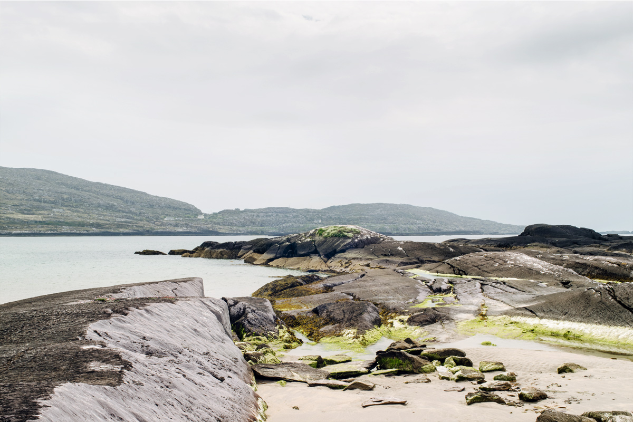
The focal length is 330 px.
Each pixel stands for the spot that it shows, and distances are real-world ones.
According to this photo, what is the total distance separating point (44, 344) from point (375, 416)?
627 cm

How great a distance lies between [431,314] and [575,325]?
5.74 metres

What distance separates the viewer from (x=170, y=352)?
22.5 feet

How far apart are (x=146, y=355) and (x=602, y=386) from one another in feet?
33.8

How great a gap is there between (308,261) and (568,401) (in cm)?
4146

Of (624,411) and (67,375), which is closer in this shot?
(67,375)

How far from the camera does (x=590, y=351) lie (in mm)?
12203

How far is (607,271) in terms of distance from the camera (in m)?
23.2

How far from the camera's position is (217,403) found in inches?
242

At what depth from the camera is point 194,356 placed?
23.6 ft

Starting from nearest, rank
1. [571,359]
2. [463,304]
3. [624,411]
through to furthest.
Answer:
[624,411], [571,359], [463,304]

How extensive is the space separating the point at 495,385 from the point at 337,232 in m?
40.7

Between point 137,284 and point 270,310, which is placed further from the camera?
point 270,310

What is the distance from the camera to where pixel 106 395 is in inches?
178

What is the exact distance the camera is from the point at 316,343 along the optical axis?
14.3m

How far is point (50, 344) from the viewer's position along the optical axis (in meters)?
5.68

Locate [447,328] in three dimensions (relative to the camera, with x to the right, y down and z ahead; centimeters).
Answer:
(585, 526, 1491)

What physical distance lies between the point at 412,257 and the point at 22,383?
36.7 meters

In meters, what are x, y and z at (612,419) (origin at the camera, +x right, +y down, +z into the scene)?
(5.15, 3.63, 5.79)

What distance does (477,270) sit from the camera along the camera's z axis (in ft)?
86.4

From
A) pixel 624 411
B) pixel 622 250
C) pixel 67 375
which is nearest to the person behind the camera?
pixel 67 375

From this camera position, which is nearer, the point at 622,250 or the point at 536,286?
the point at 536,286

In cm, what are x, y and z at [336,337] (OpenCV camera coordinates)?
(88, 550, 1442)
